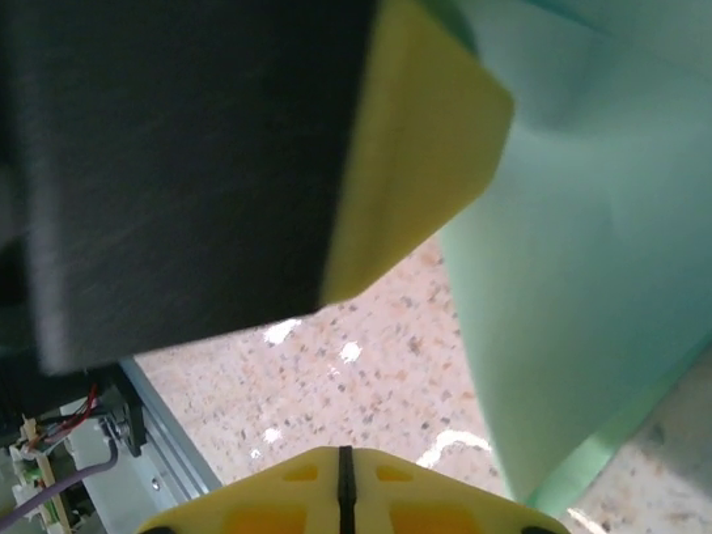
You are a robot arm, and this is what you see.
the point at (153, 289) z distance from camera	5.6 cm
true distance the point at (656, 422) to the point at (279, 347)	12.3 cm
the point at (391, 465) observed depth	8.0 cm
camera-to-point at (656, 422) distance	8.7 cm
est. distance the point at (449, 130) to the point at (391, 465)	5.1 cm
